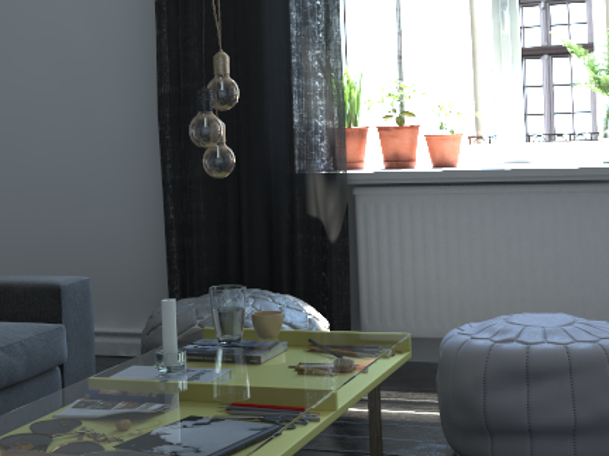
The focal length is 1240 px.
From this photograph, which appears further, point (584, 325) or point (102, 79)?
point (102, 79)

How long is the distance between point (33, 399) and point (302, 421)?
146 centimetres

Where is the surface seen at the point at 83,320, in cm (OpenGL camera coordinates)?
(-73, -30, -415)

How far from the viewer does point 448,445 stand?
3835 mm

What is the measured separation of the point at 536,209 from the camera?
4.82 metres

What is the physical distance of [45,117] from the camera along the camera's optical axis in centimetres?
541

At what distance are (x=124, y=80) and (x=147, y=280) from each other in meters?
0.86

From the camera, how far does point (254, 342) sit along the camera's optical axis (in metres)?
9.54

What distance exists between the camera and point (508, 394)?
346 cm

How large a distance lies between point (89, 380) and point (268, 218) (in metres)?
5.14

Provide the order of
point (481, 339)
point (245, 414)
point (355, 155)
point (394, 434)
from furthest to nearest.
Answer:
point (245, 414), point (355, 155), point (394, 434), point (481, 339)

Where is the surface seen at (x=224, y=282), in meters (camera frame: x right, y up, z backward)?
(-0.32, -0.22, -5.07)

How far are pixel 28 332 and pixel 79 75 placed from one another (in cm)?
181

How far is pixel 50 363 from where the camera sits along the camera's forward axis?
3.88m

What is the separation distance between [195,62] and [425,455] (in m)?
1.98

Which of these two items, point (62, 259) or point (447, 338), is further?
point (62, 259)

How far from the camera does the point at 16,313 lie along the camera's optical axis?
4067 mm

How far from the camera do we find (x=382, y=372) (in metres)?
3.15

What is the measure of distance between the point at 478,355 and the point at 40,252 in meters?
2.57

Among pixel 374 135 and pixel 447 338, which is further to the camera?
pixel 374 135

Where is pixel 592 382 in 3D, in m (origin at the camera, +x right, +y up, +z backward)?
(0.76, -0.40, -3.43)

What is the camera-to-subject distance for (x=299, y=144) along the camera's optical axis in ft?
16.2

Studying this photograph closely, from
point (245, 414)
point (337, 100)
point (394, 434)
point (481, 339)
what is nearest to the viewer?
point (481, 339)
